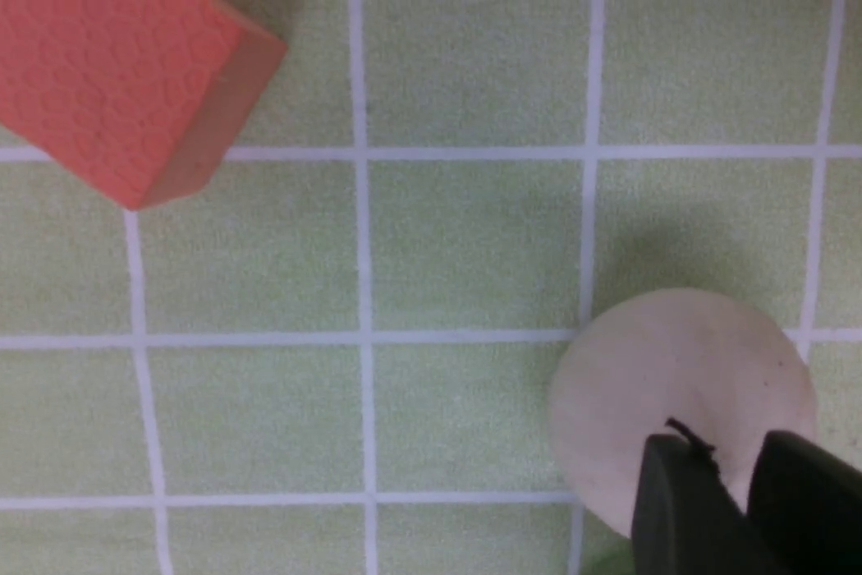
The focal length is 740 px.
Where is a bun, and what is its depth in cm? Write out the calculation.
Position in the image: (678, 369)
Edges: (550, 434), (810, 376)
Span in the image = √((810 - 550)² + (434 - 376)²) = 266 px
Actual span ≈ 4.7 cm
Distance from the camera = focal length × actual span / span in the image = 740 × 4.7 / 266 = 13.1 cm
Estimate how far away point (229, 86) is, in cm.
12.2
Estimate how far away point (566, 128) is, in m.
0.151
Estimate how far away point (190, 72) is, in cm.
11.2
